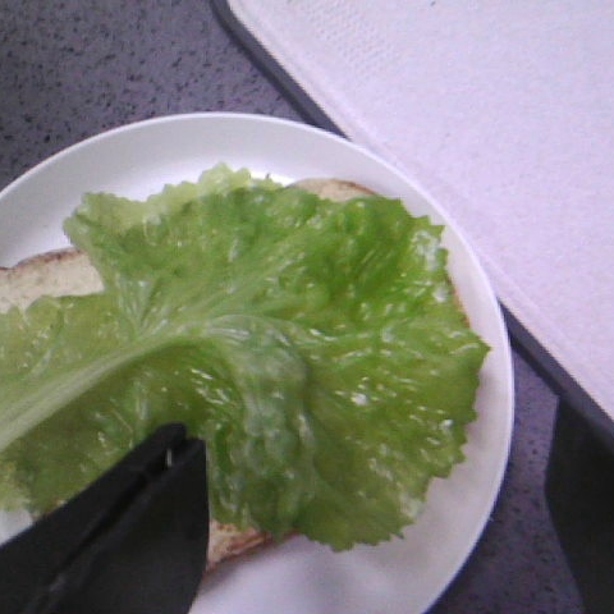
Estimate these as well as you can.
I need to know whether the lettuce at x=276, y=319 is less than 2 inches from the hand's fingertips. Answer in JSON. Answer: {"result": false}
